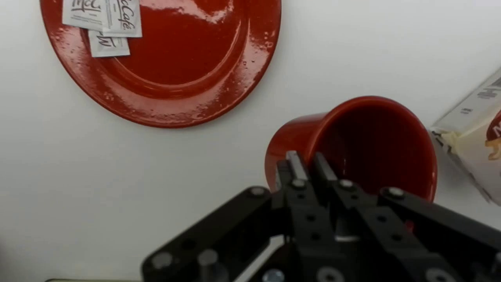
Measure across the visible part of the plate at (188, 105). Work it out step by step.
Real span ≈ 24.4 cm
Edges: (62, 63), (268, 63)
Apparent span = 268 - 62 = 206 px
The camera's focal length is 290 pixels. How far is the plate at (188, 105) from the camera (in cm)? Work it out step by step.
Distance from the camera = focal length * real span / apparent span = 290 * 24.4 / 206 = 34.3 cm
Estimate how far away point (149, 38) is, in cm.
34.4
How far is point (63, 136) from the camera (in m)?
0.384
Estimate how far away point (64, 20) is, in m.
0.329
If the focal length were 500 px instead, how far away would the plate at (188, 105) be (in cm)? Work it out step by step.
Distance from the camera = focal length * real span / apparent span = 500 * 24.4 / 206 = 59.2 cm
